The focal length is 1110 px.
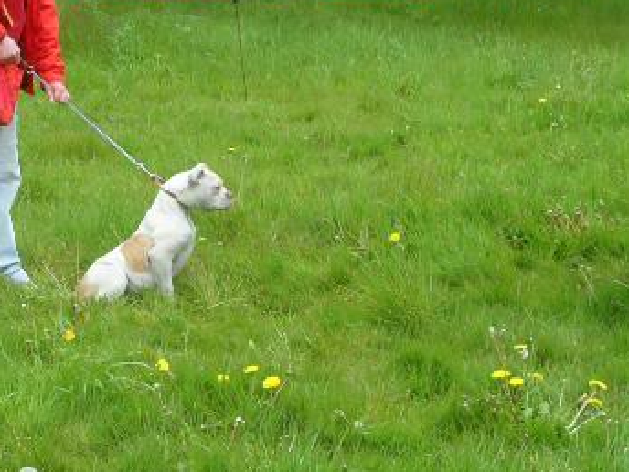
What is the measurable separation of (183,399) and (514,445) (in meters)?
1.24

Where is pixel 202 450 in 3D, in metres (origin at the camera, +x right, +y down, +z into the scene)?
(-0.37, 0.71, 3.75)

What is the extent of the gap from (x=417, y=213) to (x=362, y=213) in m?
0.33

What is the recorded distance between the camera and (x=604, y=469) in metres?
3.56

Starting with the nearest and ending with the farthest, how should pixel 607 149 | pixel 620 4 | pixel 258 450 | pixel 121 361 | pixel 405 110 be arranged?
pixel 258 450, pixel 121 361, pixel 607 149, pixel 405 110, pixel 620 4

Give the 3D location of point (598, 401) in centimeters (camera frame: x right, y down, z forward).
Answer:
(103, 60, 398)

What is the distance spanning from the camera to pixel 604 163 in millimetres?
7146

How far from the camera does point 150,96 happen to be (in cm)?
982

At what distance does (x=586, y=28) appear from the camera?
13272 millimetres

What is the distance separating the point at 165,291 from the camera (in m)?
5.45

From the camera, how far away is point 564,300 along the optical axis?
526cm

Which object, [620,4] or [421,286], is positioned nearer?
[421,286]

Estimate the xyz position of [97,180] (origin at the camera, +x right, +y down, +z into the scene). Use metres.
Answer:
(-1.41, -0.37, 7.39)

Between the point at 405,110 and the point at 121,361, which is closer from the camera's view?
the point at 121,361

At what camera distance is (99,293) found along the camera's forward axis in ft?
17.2

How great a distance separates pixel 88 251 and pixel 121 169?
172 cm

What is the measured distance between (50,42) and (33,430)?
243 cm

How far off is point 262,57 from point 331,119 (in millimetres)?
2349

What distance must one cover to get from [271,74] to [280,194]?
12.4 feet

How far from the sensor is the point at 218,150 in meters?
8.00

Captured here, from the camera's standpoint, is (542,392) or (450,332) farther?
(450,332)

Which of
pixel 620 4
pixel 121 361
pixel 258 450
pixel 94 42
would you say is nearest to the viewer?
pixel 258 450

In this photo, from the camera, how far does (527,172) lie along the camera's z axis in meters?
7.04
